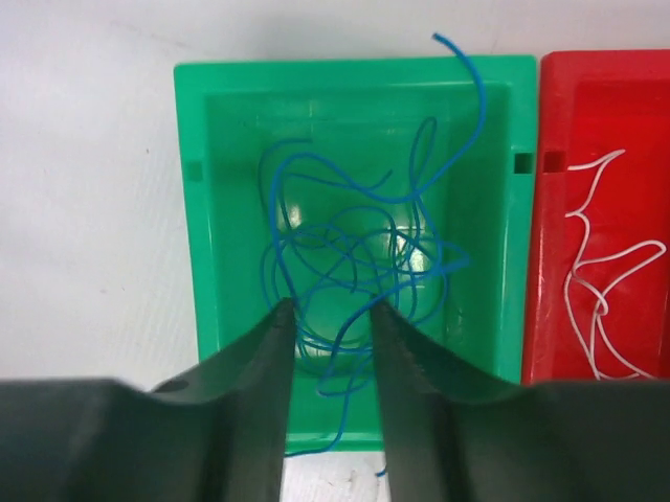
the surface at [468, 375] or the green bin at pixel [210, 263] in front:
the surface at [468, 375]
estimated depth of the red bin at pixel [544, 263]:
14 cm
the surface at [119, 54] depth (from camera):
20 cm
